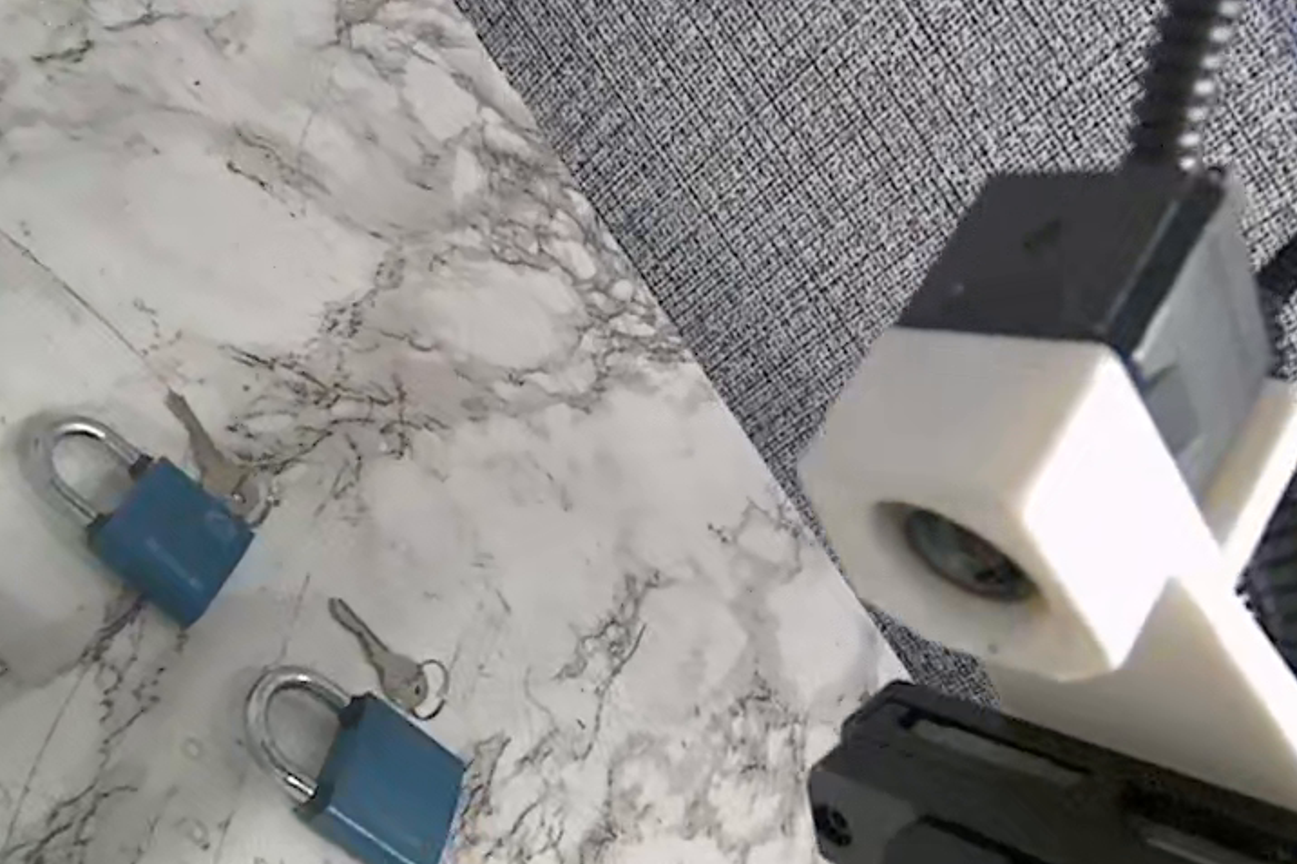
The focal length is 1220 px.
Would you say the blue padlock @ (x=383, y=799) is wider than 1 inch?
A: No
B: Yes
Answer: B
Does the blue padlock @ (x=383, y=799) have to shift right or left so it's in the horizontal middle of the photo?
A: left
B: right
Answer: B
